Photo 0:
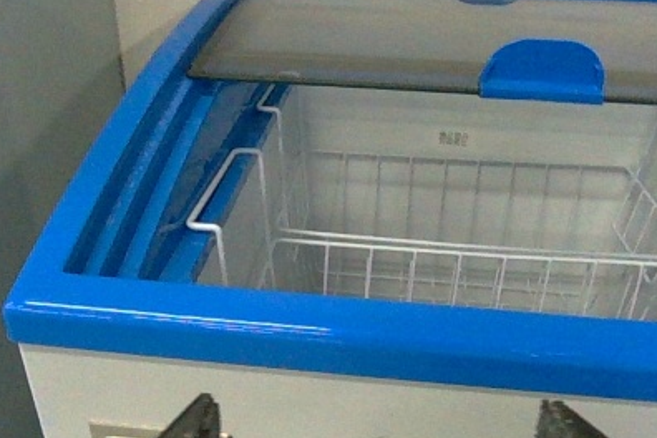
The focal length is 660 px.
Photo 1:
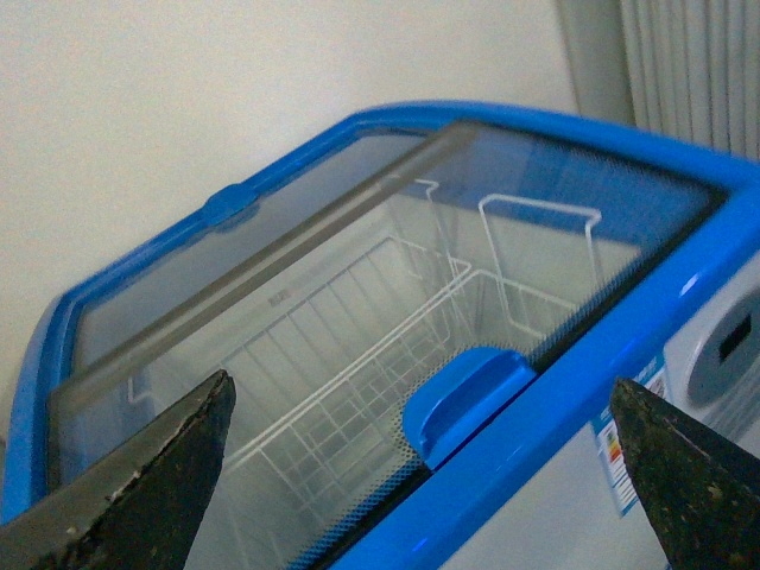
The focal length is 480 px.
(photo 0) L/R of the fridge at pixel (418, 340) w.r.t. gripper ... right
